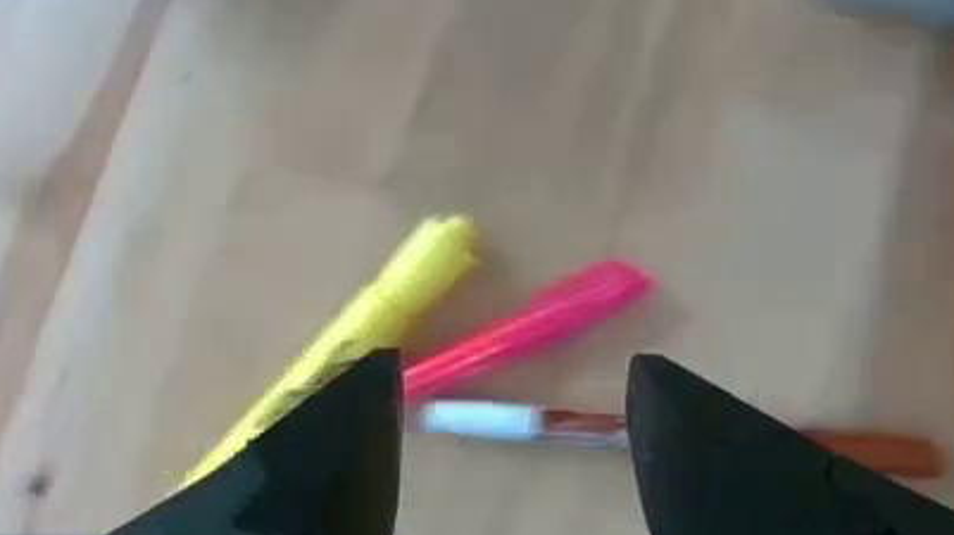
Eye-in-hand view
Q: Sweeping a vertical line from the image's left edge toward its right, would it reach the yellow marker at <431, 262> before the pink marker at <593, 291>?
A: yes
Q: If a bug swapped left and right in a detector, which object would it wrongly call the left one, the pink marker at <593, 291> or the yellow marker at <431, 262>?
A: the pink marker
